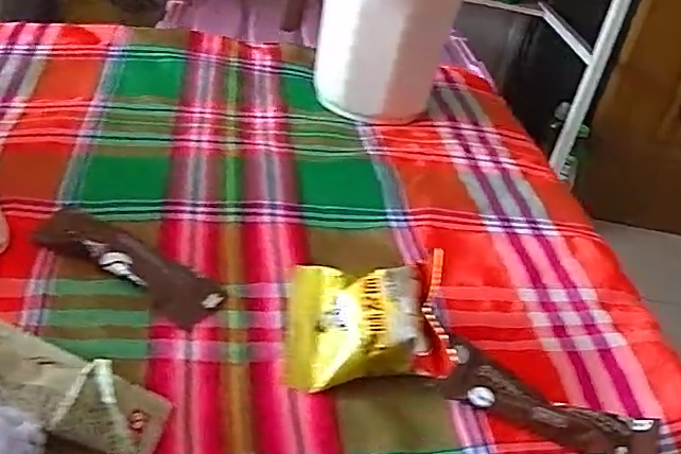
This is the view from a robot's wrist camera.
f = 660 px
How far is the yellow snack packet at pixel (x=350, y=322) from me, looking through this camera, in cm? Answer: About 22.9 centimetres.
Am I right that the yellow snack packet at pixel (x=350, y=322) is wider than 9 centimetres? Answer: No.
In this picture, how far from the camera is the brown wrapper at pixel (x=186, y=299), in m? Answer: About 0.238 metres.
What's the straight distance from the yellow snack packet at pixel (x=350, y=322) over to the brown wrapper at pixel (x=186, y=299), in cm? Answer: About 6.5 centimetres.
